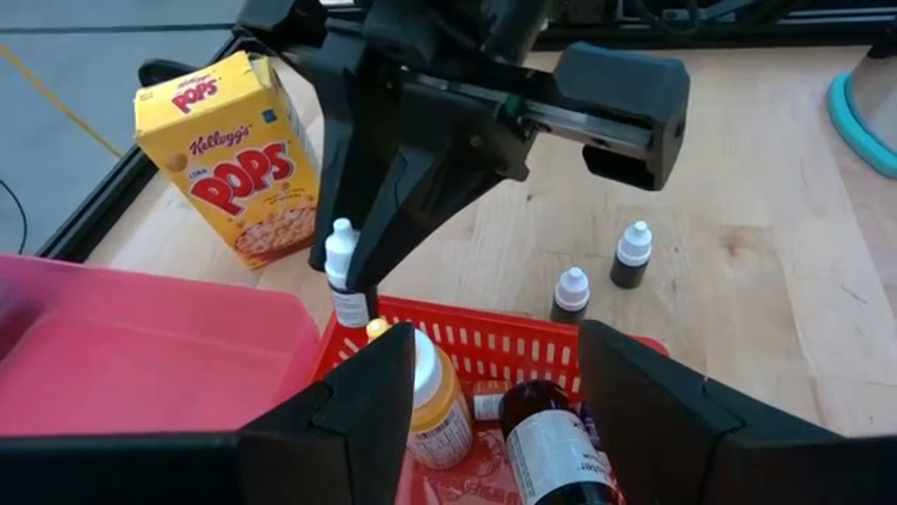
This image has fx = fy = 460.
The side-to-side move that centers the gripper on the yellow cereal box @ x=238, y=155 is 13 centimeters left.
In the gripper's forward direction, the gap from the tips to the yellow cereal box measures 16 centimeters.
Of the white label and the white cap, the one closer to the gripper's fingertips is the white cap.
